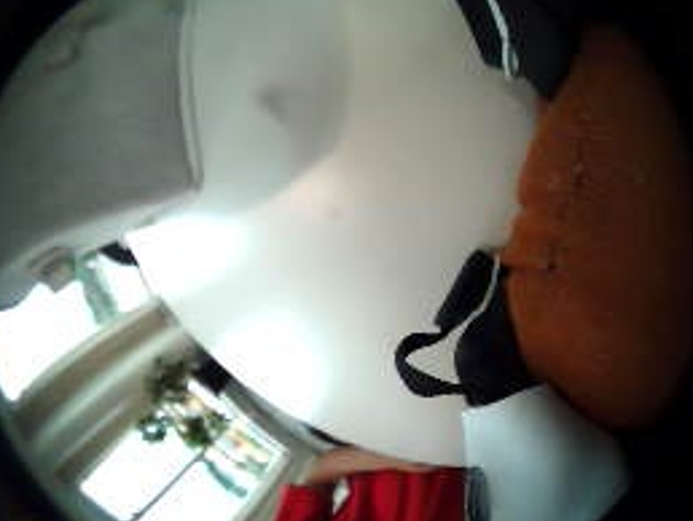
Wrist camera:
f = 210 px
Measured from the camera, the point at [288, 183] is 83 mm away.
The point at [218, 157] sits 83 mm from the camera.
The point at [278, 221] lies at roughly 92 mm from the camera.
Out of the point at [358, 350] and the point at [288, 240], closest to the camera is the point at [288, 240].
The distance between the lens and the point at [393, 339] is 105 mm.
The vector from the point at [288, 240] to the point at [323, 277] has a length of 25 mm.
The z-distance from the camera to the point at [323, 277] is 100 mm.
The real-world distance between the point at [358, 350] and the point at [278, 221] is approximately 84 mm.
